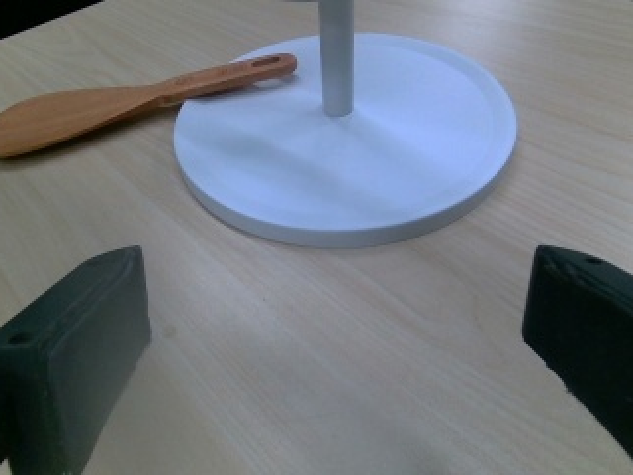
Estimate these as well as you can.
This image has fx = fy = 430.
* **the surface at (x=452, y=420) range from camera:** 16 cm
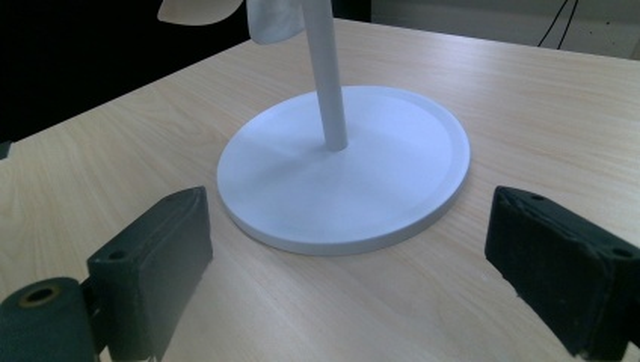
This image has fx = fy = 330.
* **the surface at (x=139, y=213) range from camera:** 27 cm
